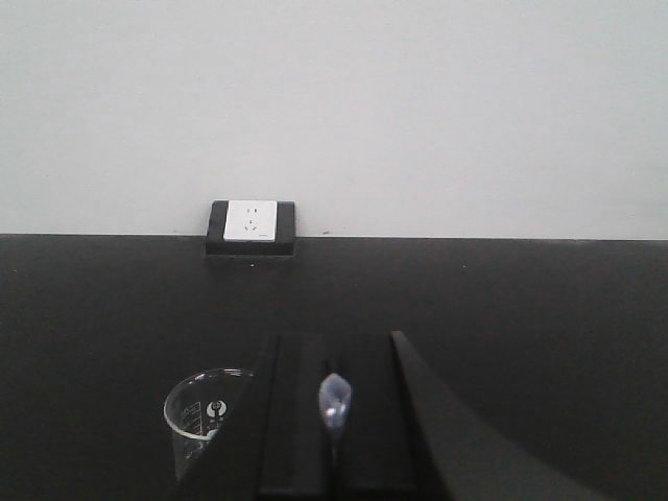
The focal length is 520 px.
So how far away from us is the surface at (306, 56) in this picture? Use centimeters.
The camera is 81.7 cm from the surface at (306, 56).
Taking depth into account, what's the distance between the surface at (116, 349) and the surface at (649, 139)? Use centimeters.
approx 88.7 cm
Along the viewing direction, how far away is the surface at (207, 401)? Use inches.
Around 15.8 in.
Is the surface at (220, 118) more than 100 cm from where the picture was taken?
no
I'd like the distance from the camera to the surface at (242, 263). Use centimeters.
Approximately 81.1 cm.
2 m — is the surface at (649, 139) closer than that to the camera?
yes
